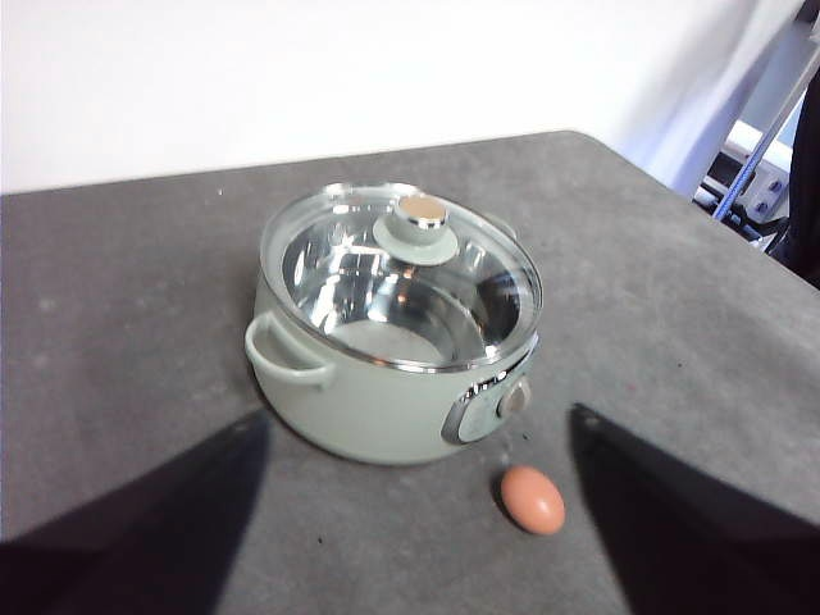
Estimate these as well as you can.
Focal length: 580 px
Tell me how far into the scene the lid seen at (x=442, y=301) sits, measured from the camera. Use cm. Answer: Looks like 58.6 cm.
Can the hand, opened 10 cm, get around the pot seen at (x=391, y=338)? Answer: no
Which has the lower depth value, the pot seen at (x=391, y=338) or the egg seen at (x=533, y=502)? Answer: That would be the egg.
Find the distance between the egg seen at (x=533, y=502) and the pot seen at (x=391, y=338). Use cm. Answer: About 21.8 cm, straight-line.
